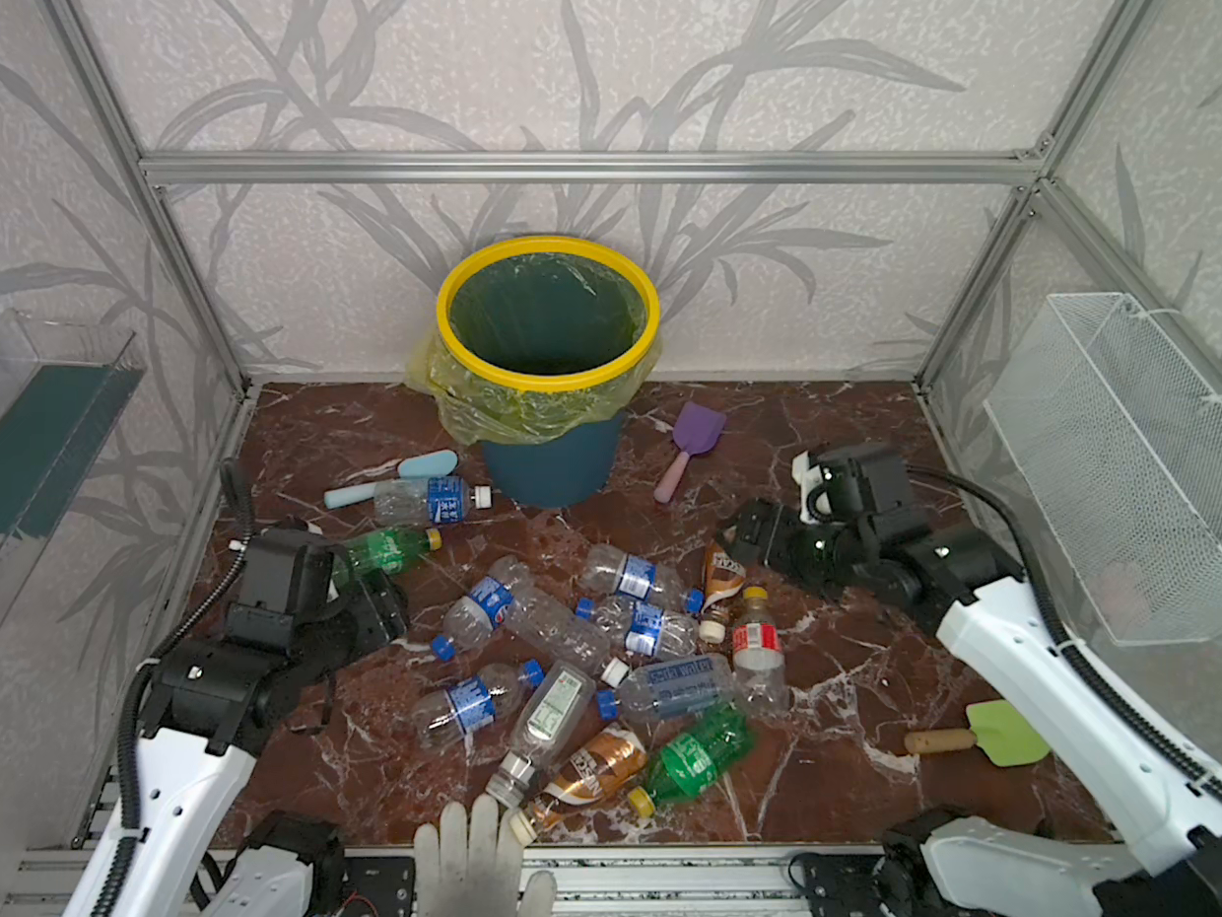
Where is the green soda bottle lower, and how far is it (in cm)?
(689, 768), 78.2 cm
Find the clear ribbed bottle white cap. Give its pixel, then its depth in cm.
(544, 623), 88.0 cm
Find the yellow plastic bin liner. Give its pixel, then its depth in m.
(481, 412), 0.879 m
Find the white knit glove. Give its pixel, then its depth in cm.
(470, 886), 75.5 cm
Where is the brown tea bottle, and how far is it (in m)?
(612, 762), 0.790 m
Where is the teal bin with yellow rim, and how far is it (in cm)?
(541, 340), 107.5 cm
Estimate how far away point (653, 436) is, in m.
1.168
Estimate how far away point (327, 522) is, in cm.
106.0
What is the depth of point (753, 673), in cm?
89.6
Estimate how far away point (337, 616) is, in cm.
63.5
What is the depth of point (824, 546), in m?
0.665
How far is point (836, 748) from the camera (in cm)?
85.4
